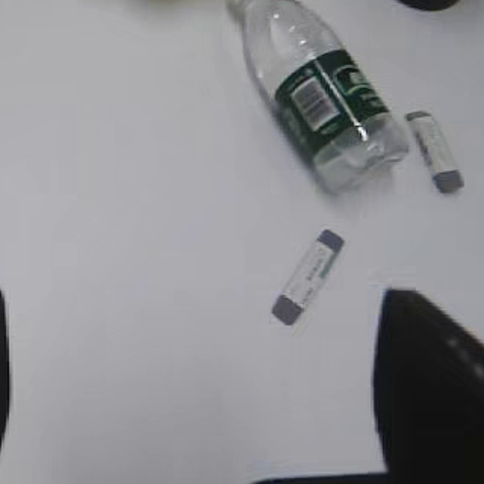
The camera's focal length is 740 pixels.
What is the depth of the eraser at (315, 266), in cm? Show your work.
Real span: about 6.7 cm
Opposite edges: (279, 319), (338, 235)
Span in pixels = sqrt((338 - 279)^2 + (319 - 235)^2) = 103 px
Distance = focal length * real span / span in pixels = 740 * 6.7 / 103 = 48.1 cm
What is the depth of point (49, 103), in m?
0.506
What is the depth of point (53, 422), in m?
0.411
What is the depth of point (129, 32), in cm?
54.4
